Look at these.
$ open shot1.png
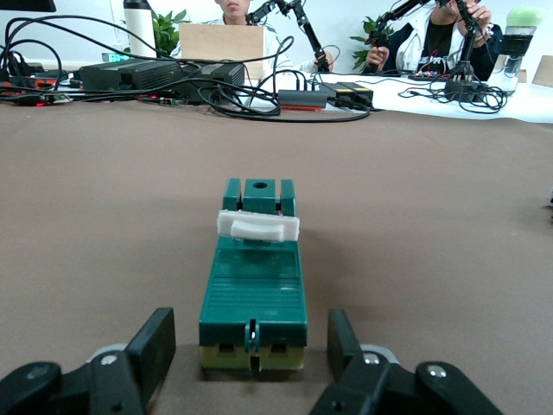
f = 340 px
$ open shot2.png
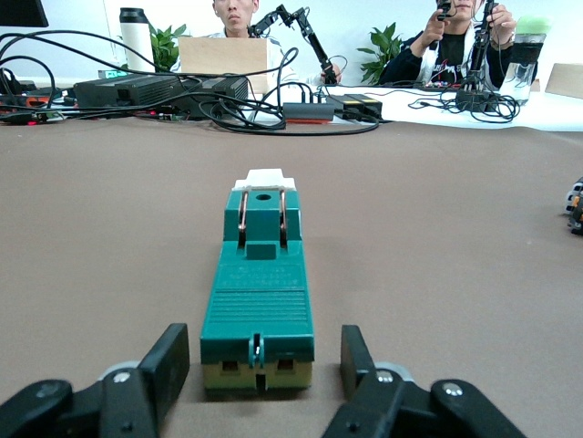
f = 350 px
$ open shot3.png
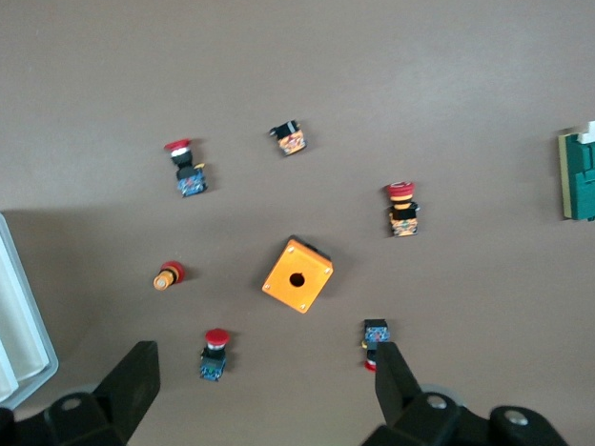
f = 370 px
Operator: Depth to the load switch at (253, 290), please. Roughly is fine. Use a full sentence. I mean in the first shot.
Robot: Along the camera's viewing axis, the load switch at (253, 290) is 15 centimetres out.
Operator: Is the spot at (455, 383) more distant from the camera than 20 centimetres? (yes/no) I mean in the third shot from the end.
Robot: no
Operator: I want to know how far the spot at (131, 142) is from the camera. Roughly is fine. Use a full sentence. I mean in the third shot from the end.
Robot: From where the picture was taken, the spot at (131, 142) is about 42 centimetres away.
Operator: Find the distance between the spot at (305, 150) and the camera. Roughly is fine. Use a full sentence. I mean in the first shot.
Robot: From where the picture was taken, the spot at (305, 150) is about 41 centimetres away.
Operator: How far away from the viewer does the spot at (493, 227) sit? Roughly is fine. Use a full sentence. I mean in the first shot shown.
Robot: The spot at (493, 227) appears at a camera distance of 26 centimetres.
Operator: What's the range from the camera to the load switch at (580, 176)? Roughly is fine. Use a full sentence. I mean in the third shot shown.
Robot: The camera depth at the load switch at (580, 176) is 50 centimetres.
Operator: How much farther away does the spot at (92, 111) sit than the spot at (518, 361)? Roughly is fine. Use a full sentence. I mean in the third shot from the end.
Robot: Seen from the camera, the spot at (92, 111) lies further off than the spot at (518, 361) by about 39 centimetres.
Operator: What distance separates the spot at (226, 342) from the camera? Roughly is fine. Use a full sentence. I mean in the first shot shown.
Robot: The camera is separated from the spot at (226, 342) by 13 centimetres.
